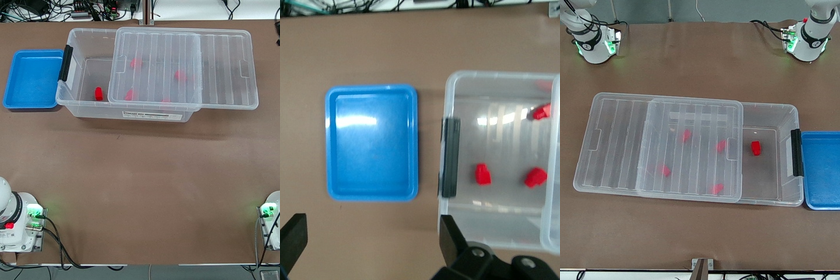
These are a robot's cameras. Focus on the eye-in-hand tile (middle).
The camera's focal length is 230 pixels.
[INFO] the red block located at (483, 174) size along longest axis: 60 millimeters
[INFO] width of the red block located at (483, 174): 39 millimeters
